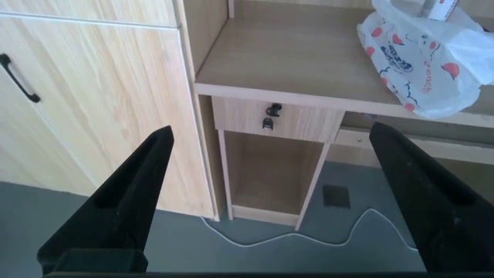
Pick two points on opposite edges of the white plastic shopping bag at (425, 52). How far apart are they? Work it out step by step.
True size ≈ 17.1 cm
Edge pixels: (425, 18), (425, 116)
Size in the image = 116 - 18 = 98 px
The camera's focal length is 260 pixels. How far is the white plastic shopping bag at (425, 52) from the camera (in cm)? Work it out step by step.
Depth = focal length * true size / size in the image = 260 * 17.1 / 98 = 45.4 cm
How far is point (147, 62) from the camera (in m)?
0.516
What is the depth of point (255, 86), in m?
0.534
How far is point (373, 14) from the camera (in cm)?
61.4
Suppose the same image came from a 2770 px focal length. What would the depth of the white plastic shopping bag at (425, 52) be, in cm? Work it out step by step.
Depth = focal length * true size / size in the image = 2770 * 17.1 / 98 = 483.3 cm
